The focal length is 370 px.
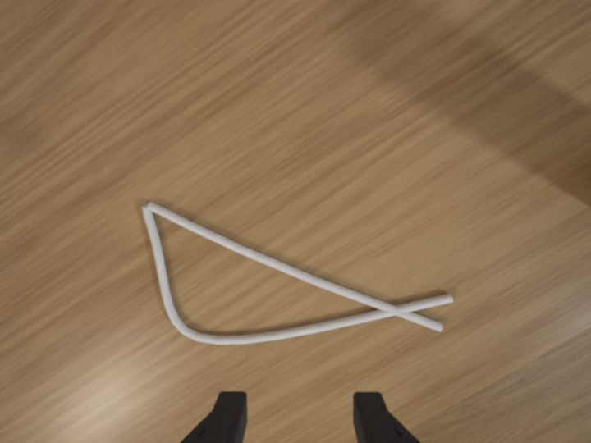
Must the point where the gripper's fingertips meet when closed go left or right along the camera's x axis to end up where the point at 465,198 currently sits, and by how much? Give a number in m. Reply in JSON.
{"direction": "right", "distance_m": 0.119}

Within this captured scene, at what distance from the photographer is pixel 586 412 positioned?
91.2cm

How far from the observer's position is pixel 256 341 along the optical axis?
270mm

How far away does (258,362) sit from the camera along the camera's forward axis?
0.28 m

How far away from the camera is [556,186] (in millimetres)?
254

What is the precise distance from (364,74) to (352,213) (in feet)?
0.32

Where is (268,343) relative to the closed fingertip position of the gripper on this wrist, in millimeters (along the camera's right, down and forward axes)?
(-22, 26, 147)

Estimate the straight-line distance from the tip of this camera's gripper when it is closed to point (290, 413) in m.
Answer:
0.17

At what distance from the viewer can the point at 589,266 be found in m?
0.26

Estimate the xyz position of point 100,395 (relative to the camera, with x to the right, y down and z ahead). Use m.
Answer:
(-0.153, 0.136, 0.287)

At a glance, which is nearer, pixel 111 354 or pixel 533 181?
pixel 533 181

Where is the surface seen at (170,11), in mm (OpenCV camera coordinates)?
(-88, -147, 256)

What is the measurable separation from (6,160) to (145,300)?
147 mm

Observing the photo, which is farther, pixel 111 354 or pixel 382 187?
pixel 111 354

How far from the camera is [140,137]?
0.27 meters

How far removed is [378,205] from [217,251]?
0.403ft

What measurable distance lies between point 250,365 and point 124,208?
5.96 inches

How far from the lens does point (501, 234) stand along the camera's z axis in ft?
0.85

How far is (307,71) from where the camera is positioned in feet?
0.84

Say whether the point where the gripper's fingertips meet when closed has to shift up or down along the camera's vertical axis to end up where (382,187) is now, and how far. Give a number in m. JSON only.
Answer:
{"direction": "up", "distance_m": 0.090}

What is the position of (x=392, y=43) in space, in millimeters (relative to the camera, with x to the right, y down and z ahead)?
(67, -122, 251)

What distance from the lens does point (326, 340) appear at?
0.27 meters

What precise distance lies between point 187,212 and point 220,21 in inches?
5.36

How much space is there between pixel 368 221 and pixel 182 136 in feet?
0.48

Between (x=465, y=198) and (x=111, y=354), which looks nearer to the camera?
(x=465, y=198)
